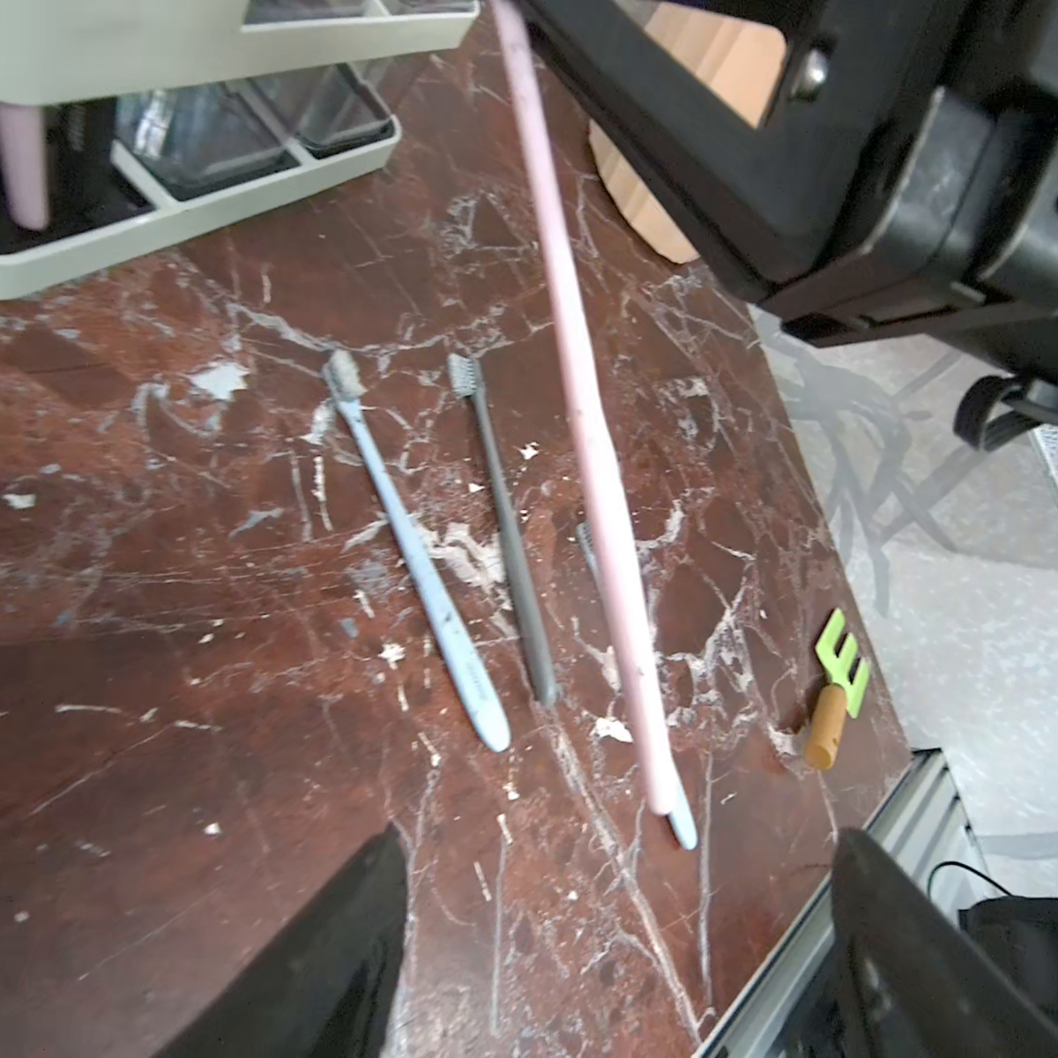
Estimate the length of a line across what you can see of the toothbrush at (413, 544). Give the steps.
True size ≈ 18.2 cm
Endpoints: (332, 355), (501, 751)
Size in pixels = sqrt((501 - 332)^2 + (751 - 355)^2) = 431 px
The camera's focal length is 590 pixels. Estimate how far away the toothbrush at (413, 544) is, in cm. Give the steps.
Distance from the camera = focal length * true size / size in pixels = 590 * 18.2 / 431 = 24.9 cm
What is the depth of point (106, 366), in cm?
21.3
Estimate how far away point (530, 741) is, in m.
0.289
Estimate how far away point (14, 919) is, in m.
0.157
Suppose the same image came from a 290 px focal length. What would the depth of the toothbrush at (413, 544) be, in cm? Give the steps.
Distance from the camera = focal length * true size / size in pixels = 290 * 18.2 / 431 = 12.2 cm
